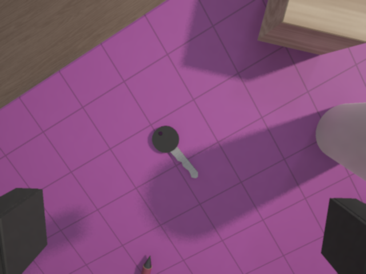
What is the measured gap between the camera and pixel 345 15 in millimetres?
144

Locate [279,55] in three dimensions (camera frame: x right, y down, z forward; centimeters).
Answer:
(7.9, -6.6, 19.9)

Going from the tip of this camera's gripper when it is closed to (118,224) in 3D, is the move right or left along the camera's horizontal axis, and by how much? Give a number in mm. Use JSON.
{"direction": "left", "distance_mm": 61}

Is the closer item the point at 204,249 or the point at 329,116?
the point at 329,116

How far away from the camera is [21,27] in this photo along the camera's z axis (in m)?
0.953

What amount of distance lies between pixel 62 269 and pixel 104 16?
0.936 meters

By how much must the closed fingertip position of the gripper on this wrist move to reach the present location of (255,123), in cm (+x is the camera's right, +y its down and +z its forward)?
(6.2, -4.4, 11.6)

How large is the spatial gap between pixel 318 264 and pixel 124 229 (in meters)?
0.188

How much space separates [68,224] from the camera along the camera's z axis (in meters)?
0.232

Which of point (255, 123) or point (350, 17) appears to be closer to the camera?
point (350, 17)

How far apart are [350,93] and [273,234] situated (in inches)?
5.54

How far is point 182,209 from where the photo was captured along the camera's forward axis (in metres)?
0.226

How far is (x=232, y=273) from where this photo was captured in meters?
0.238

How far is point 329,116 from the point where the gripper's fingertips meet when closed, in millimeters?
163

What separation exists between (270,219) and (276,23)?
0.166 metres

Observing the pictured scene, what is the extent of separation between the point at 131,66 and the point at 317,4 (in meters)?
0.137

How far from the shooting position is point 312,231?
227 mm

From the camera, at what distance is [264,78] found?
0.203 metres

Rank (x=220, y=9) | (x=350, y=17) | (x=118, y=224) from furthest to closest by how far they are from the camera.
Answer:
(x=118, y=224)
(x=220, y=9)
(x=350, y=17)

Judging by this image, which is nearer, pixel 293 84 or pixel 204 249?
pixel 293 84

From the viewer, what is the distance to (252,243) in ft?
0.758

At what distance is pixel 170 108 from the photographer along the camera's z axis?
20.9 centimetres

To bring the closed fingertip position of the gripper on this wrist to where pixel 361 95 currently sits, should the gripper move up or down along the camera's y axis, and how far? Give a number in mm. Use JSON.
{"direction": "up", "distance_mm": 67}

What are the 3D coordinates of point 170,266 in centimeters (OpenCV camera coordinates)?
(-1.2, 12.6, 23.8)

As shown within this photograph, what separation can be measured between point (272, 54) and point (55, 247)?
0.870 feet

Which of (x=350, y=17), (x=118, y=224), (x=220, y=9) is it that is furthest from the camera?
(x=118, y=224)

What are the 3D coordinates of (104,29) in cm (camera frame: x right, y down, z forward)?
(-30.3, -41.8, 94.8)
